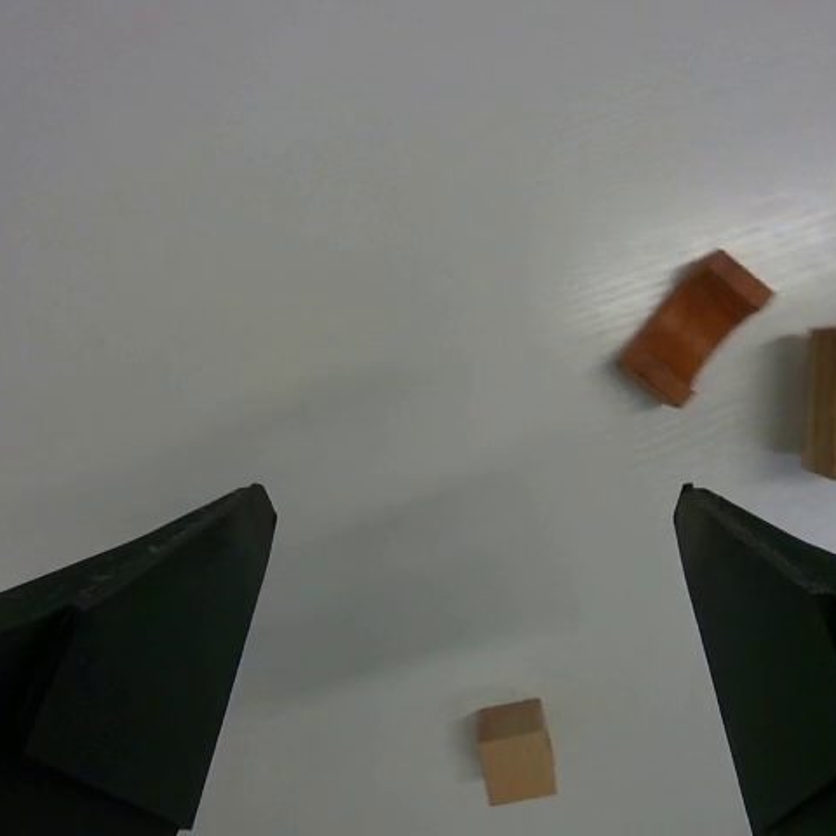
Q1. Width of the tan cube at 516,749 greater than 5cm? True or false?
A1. false

